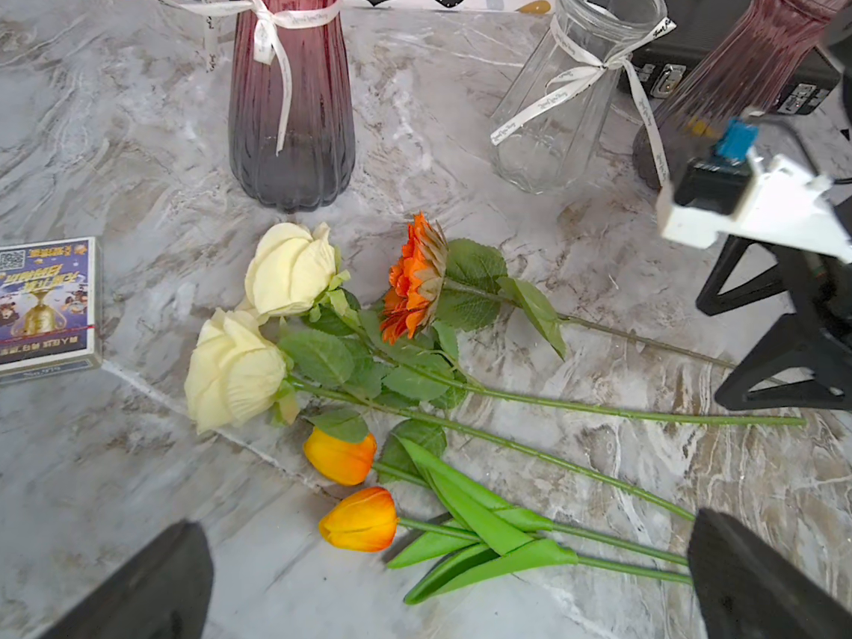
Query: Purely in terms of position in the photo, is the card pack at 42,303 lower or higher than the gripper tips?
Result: higher
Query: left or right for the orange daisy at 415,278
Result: left
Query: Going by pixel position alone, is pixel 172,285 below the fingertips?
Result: no
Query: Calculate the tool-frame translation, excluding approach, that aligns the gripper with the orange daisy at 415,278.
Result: 2.5 centimetres to the left, then 7.9 centimetres down
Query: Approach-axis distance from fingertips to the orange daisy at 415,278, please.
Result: 23.8 centimetres
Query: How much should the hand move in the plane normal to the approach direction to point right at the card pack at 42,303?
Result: 26.6 centimetres to the left, then 8.4 centimetres down
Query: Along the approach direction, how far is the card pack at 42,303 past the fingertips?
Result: 21.7 centimetres
